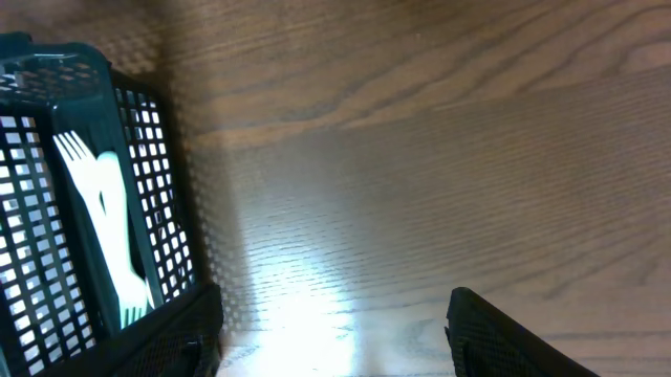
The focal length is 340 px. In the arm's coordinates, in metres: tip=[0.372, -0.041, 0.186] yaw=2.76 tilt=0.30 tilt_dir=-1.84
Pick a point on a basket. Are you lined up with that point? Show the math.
Basket: pixel (64, 92)
Where the gripper would land: (341, 198)
Gap right in the picture ≈ -0.218 m
Gap up in the picture ≈ 0.086 m
Picture right, in the arm's axes = (cos(yaw), sin(yaw)) = (cos(2.76), sin(2.76)) = (-0.928, 0.372)
Picture up, in the arm's axes = (-sin(yaw), cos(yaw)) = (-0.372, -0.928)
Move = gap right × picture right + gap up × picture up = -0.218 × (-0.928, 0.372) + 0.086 × (-0.372, -0.928) = (0.170, -0.161) m
Target = tip + move = (0.372, -0.041) + (0.170, -0.161) = (0.542, -0.202) m
Length of the move = √(0.170² + (-0.161)²) = 0.234 m
Lined up (within 0.02 m)? 0.234 ≥ 0.02, so no
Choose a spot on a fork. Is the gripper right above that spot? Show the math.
Fork: pixel (94, 173)
Where the gripper would land: (341, 198)
Gap right in the picture ≈ -0.211 m
Gap up in the picture ≈ 0.022 m
Picture right, in the arm's axes = (cos(yaw), sin(yaw)) = (cos(2.76), sin(2.76)) = (-0.928, 0.372)
Picture up, in the arm's axes = (-sin(yaw), cos(yaw)) = (-0.372, -0.928)
Move = gap right × picture right + gap up × picture up = -0.211 × (-0.928, 0.372) + 0.022 × (-0.372, -0.928) = (0.188, -0.099) m
Target = tip + move = (0.372, -0.041) + (0.188, -0.099) = (0.560, -0.140) m
Length of the move = √(0.188² + (-0.099)²) = 0.212 m
Lined up (within 0.02 m)? 0.212 ≥ 0.02, so no
